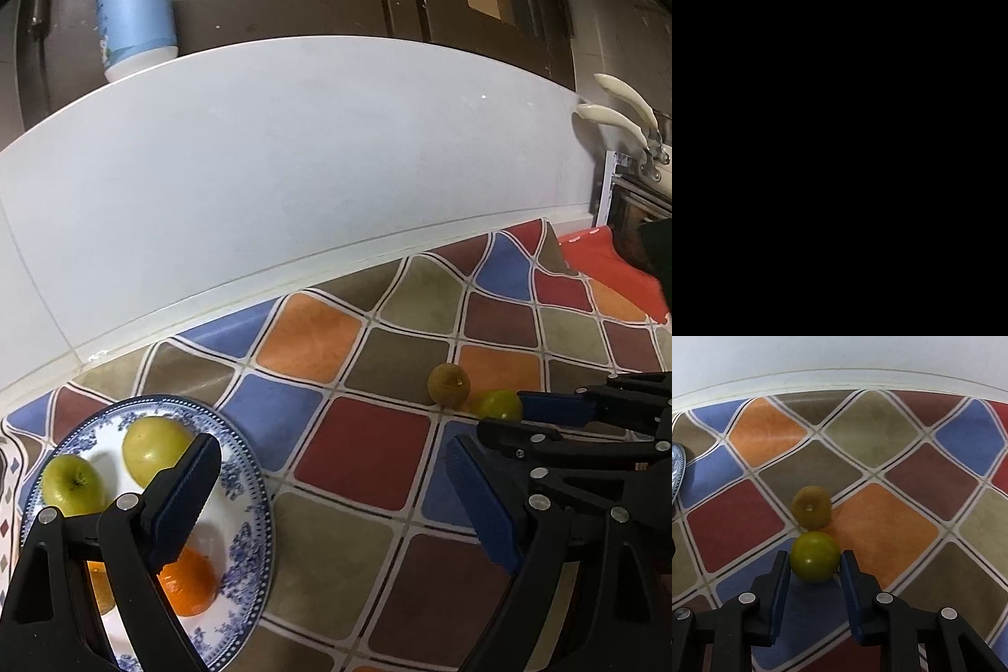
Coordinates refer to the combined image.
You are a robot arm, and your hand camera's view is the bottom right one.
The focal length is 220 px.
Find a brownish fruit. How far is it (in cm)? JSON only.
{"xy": [812, 507], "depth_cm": 13.7}
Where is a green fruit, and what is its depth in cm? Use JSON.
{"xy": [815, 560], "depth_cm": 10.8}
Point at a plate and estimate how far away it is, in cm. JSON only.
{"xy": [678, 469], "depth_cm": 19.9}
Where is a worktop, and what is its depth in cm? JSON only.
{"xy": [917, 526], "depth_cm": 14.1}
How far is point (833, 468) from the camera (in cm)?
18.8
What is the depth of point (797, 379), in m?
0.208
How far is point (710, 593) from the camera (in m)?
0.126
